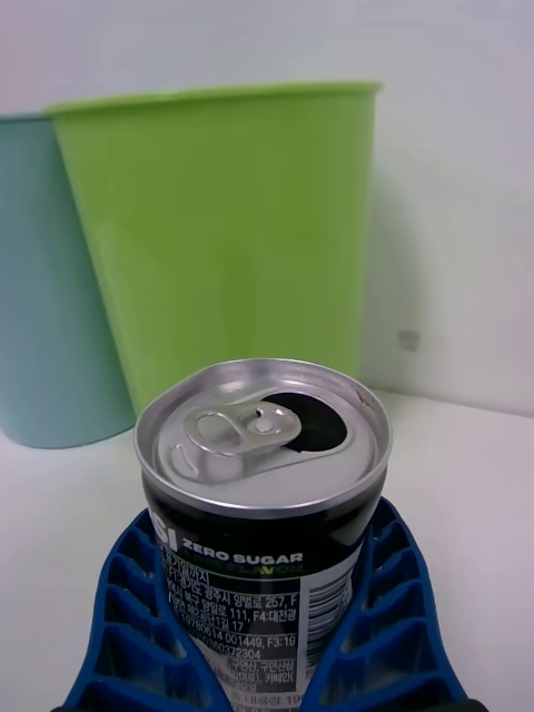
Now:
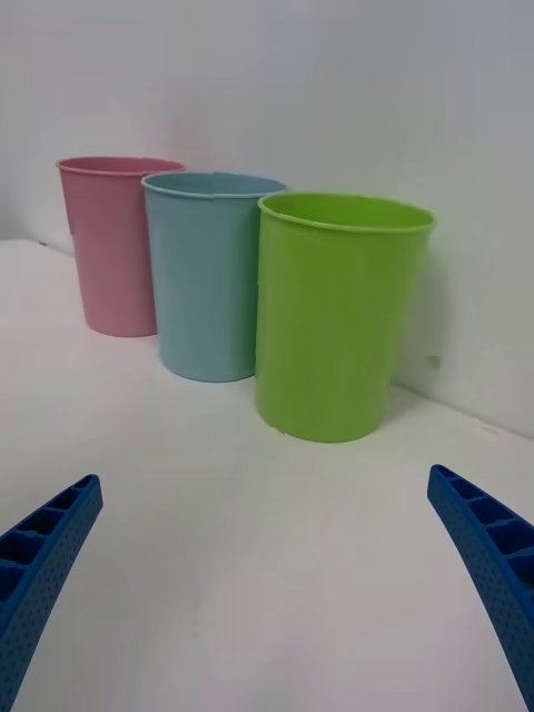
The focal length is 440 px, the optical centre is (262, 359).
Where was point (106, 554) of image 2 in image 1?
out of view
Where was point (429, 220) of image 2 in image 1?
[366, 95]
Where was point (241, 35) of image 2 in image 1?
out of view
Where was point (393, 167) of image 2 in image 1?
[286, 45]
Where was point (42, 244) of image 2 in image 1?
out of view
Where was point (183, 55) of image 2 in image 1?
out of view
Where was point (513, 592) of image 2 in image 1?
on the gripper
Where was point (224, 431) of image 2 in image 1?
[96, 535]
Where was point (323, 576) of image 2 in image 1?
out of view
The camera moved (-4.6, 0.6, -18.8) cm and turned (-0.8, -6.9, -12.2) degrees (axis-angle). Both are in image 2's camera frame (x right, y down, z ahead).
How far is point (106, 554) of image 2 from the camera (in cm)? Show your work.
In image 1: out of view, so can't triangulate
Depth: about 32.7 cm
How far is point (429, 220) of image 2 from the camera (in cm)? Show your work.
In image 1: (366, 95)
Lens distortion: small
With the camera's turn undone = (366, 95) rotated by (0.8, 6.9, 12.2) degrees = (483, 110)
Disparity in y = 110 - 220 = -110 px
Pixels from centre = 110 - 359 = -249 px
Depth = (focal length * move down - pixels from centre * move ahead) / disparity = (440 * 0.6 - (-249) * (-18.8)) / (-110) = (264 - 4681.2) / (-110) = -4417.2 / (-110) = 40.2 cm
